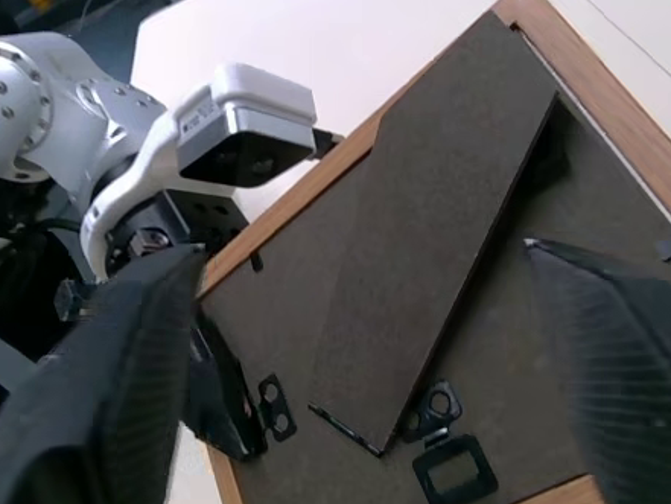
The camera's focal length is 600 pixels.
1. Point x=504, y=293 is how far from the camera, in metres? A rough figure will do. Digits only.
0.16
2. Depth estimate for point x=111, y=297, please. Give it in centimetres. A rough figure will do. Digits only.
8
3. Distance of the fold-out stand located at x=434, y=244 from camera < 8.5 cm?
Nope.
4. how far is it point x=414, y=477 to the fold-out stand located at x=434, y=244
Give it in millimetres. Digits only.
62
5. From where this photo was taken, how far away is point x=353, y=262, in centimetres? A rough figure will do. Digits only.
18
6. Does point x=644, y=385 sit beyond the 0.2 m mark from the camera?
Nope.
